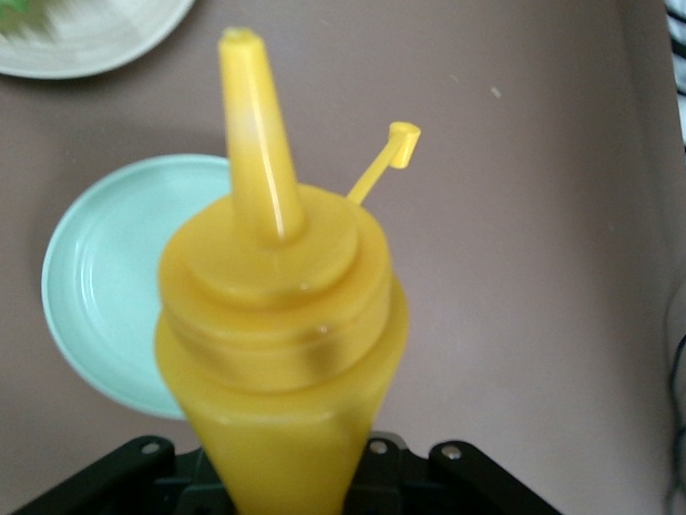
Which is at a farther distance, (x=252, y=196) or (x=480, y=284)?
(x=480, y=284)

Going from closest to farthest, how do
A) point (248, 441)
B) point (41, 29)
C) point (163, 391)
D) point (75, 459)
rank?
1. point (248, 441)
2. point (41, 29)
3. point (163, 391)
4. point (75, 459)

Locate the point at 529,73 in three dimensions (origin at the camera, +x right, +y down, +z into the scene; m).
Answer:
(0.143, -0.142, 0.327)

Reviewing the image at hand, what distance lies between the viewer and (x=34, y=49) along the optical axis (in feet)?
0.803

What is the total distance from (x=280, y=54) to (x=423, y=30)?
0.103 metres

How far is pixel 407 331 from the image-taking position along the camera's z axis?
15.05 inches

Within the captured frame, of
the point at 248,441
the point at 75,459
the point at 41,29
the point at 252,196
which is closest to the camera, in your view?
the point at 248,441

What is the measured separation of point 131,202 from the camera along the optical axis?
11.32 inches

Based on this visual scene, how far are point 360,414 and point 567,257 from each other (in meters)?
0.346

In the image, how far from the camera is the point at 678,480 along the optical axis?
0.548 metres

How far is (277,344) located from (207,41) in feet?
0.845

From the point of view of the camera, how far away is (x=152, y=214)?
29.5 cm

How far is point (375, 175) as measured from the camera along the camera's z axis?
314 mm

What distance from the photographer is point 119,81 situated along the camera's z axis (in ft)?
0.889

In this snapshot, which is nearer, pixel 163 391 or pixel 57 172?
pixel 57 172

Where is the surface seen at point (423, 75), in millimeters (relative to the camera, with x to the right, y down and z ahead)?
(59, -133, 311)

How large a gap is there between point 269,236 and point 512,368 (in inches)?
14.76

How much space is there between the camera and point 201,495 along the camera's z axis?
9.2cm

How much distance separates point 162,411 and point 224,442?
10.74 inches

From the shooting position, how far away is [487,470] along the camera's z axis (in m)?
0.104

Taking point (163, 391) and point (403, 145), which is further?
point (163, 391)

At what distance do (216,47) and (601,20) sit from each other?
288 mm

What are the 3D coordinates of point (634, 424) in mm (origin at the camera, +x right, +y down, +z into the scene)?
(340, 195, 492)
